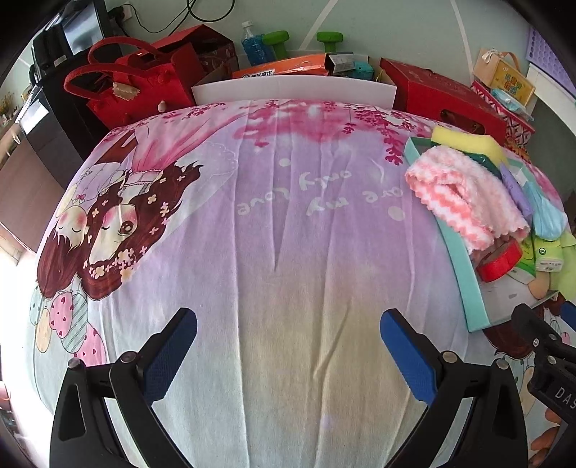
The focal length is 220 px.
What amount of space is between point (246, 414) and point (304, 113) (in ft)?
1.218

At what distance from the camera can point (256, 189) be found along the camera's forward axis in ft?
0.720

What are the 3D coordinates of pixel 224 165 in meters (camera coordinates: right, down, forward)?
(-0.073, -0.098, 0.242)

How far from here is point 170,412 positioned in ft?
0.390

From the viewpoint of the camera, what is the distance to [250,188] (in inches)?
8.67

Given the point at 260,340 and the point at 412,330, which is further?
the point at 260,340

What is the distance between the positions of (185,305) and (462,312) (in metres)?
0.239

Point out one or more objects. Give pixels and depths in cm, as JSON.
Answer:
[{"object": "white board", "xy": [293, 90], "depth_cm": 33.7}]

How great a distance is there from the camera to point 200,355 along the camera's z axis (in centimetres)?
14.3

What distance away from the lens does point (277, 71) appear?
1.091 feet

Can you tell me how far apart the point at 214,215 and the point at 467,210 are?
0.232 meters

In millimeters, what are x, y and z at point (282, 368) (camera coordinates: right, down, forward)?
(-3, 84, 138)

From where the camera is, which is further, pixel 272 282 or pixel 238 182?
pixel 238 182

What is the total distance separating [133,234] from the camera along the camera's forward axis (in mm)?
203

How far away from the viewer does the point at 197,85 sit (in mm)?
339

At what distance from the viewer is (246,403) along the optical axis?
126mm

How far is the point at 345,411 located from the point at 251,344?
0.278ft

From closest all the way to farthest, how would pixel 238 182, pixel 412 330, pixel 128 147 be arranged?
1. pixel 412 330
2. pixel 238 182
3. pixel 128 147
